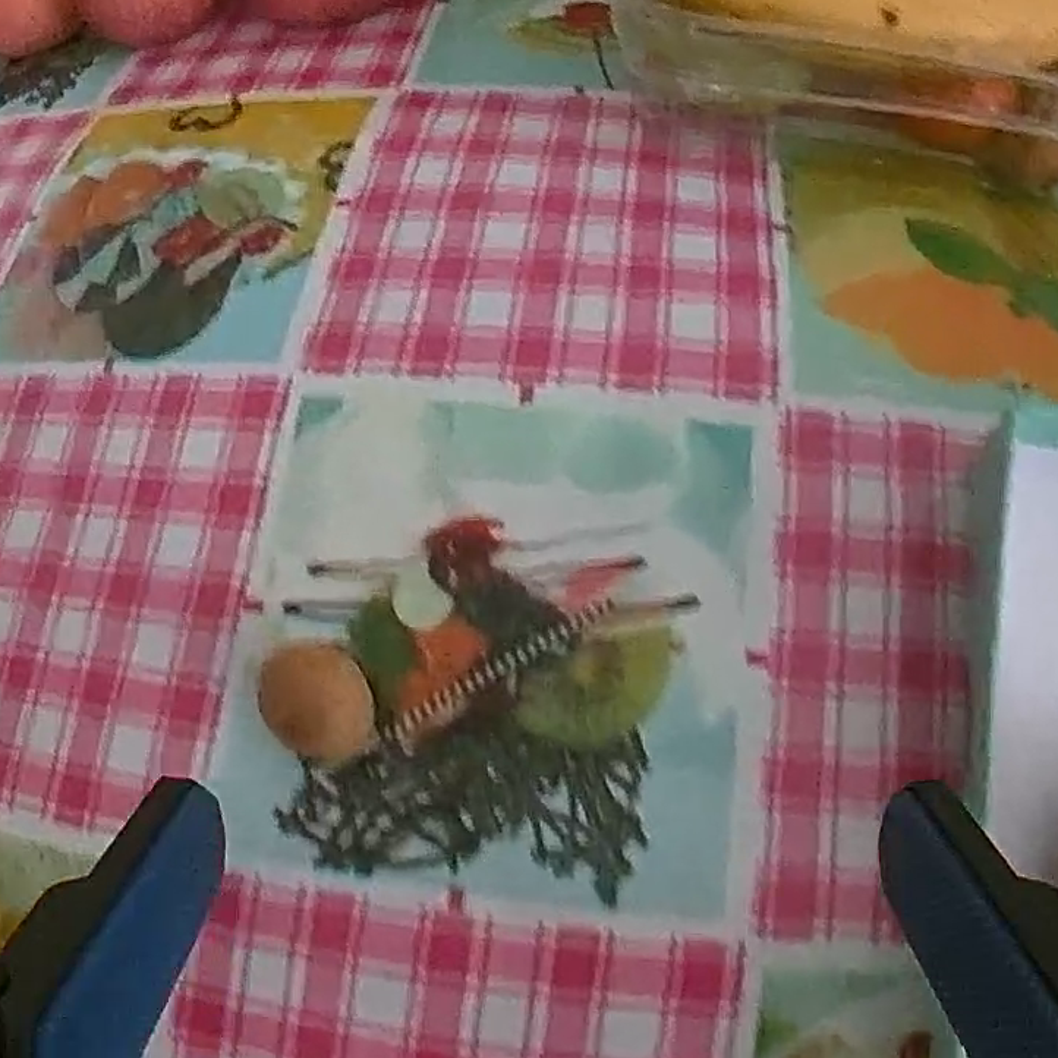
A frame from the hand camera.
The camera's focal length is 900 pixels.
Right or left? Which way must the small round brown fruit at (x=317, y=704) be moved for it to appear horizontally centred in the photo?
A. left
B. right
B.

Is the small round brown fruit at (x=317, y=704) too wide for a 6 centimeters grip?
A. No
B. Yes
A.

